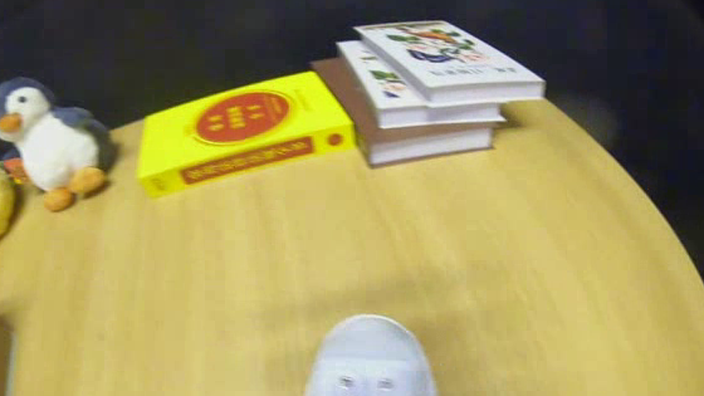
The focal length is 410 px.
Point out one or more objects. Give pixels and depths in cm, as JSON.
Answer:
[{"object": "wooden worktop", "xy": [185, 331], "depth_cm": 33.1}]

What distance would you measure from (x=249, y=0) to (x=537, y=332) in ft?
2.29

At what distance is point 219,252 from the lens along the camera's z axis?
1.313 feet

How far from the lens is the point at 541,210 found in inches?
16.44

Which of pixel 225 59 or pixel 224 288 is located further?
pixel 225 59

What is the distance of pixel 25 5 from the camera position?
0.53 meters

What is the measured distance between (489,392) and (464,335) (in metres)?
0.06

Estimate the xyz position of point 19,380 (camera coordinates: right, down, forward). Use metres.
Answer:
(-0.341, 0.210, 0.285)

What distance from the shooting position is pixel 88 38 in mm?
624

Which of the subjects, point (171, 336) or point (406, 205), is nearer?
point (171, 336)

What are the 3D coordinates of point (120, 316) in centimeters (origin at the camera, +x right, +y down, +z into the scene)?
(-22.8, 13.1, 34.6)

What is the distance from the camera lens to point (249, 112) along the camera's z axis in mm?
542

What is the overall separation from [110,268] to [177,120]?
280mm

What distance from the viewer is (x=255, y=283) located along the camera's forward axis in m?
0.37

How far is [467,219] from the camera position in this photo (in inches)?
16.22

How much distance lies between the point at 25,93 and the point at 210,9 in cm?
36.3

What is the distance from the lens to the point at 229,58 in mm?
728
